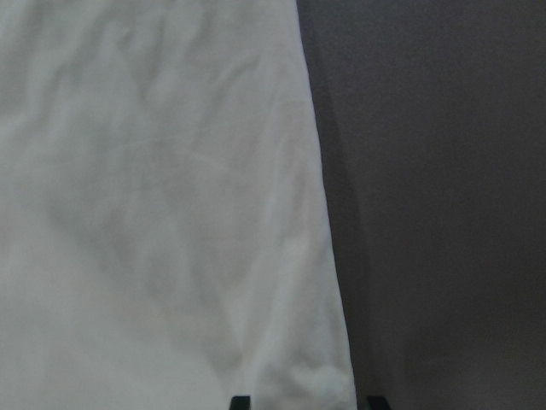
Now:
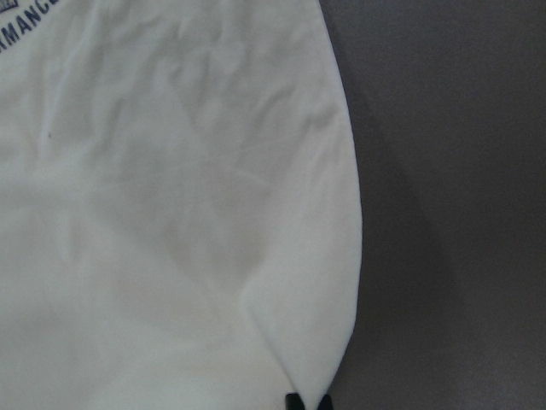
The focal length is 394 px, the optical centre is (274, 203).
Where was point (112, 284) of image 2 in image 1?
[43, 283]
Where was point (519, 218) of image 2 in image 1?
[512, 215]
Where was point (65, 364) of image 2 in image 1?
out of view
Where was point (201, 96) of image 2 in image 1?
[154, 65]
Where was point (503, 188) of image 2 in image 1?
[495, 180]
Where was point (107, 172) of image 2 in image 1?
[42, 151]
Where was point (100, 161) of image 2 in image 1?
[34, 138]
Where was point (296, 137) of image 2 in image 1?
[261, 115]
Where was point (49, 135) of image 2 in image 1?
out of view
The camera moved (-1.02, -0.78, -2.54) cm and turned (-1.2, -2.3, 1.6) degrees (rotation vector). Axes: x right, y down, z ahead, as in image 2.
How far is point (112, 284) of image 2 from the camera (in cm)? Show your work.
Match in image 1: (43, 283)
Lens distortion: small
Without the rotation = (43, 283) rotated by (1.2, 2.3, -1.6) degrees = (67, 279)
Shift in x = 67 − 112 = -45 px
Pixels from centre = 67 − 274 = -207 px
Depth = (focal length × move right − pixels from centre × move ahead) ÷ shift = (394 × (-1.02) − (-207) × (-2.54)) ÷ (-45) = (-401.88 − 525.78) ÷ (-45) = -927.66 ÷ (-45) = 20.6 cm
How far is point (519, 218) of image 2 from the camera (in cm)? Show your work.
Match in image 1: (512, 215)
Lens distortion: small
Without the rotation = (512, 215) rotated by (1.2, 2.3, -1.6) degrees = (534, 200)
Shift in y = 200 − 218 = -18 px
Pixels from centre = 200 − 203 = -3 px
Depth = (focal length × move down − pixels from centre × move ahead) ÷ shift = (394 × (-0.78) − (-3) × (-2.54)) ÷ (-18) = (-307.32 − 7.62) ÷ (-18) = -314.94 ÷ (-18) = 17.5 cm
